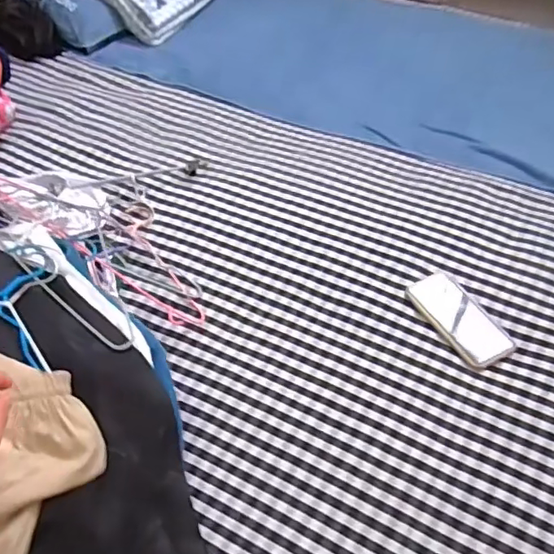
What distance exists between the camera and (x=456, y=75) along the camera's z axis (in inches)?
52.21

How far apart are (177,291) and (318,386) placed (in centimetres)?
27.7

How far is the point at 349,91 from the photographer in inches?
49.59

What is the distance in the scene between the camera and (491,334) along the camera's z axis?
0.82m

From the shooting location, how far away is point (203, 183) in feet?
3.45

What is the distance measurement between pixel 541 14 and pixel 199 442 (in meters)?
1.95

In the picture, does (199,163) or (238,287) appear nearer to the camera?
(238,287)

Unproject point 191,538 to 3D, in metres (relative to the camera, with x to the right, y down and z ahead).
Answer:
(-0.099, 0.302, 0.603)

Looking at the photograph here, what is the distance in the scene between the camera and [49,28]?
51.23 inches

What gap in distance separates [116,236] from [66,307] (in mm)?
304

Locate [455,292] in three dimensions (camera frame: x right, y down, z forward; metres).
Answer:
(0.269, 0.027, 0.865)

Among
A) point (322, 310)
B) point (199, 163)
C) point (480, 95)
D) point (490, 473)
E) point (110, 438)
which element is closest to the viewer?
point (110, 438)

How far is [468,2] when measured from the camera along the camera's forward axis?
2.08 meters

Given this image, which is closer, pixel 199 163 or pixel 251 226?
pixel 251 226

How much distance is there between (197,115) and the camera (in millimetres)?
1201

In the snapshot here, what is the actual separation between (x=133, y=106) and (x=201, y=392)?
70.9cm

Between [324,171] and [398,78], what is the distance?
1.186 feet

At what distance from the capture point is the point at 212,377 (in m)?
0.77

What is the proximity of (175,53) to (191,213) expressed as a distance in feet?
1.84

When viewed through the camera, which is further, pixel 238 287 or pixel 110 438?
pixel 238 287

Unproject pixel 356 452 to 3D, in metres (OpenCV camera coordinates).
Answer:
(0.101, 0.224, 0.690)

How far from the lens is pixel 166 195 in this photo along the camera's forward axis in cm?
102.4

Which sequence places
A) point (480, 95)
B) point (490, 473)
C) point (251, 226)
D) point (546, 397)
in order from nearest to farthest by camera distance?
point (490, 473) → point (546, 397) → point (251, 226) → point (480, 95)
